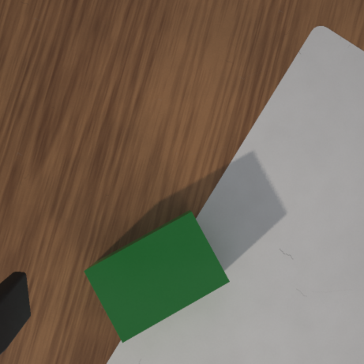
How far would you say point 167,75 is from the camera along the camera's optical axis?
0.998 feet

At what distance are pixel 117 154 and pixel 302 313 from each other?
0.186 metres

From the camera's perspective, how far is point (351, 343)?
29.8cm

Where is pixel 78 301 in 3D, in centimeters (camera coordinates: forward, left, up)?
(29.6, 7.6, -8.9)

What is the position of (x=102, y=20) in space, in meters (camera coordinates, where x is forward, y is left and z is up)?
(0.305, 0.060, 0.124)

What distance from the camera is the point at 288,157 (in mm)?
303

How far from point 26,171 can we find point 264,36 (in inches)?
8.26

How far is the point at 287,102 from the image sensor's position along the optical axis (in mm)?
304

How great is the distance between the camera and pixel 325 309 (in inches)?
11.75

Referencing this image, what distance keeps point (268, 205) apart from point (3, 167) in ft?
0.661

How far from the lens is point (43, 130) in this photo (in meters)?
0.301

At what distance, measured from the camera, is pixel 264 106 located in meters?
0.304

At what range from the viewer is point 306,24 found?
1.009ft

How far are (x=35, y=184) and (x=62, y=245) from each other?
0.163ft

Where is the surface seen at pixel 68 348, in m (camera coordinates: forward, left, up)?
(0.295, 0.083, -0.122)

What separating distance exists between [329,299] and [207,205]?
11.9 centimetres

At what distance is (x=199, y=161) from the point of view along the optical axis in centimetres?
30.2

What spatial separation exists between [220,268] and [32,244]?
14.1 centimetres
